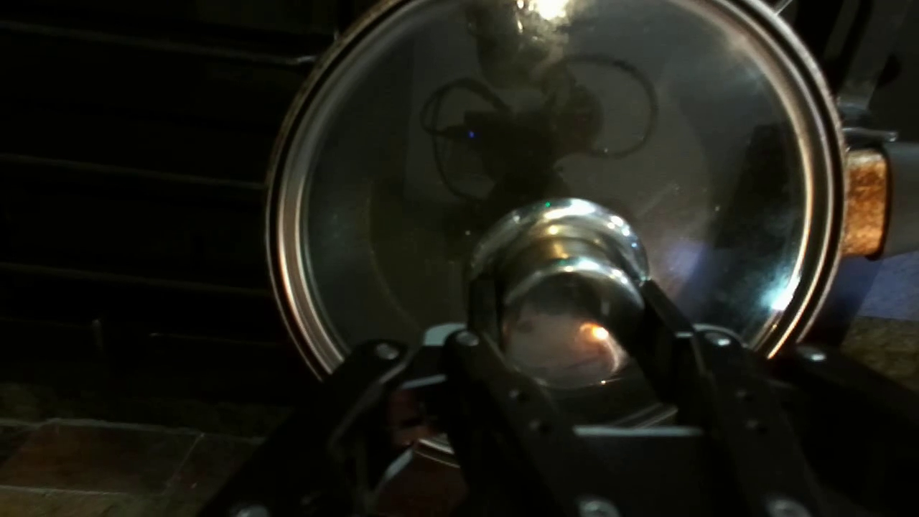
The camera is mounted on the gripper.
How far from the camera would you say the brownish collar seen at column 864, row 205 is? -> 0.179 metres
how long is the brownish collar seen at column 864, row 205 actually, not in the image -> 0.037 metres
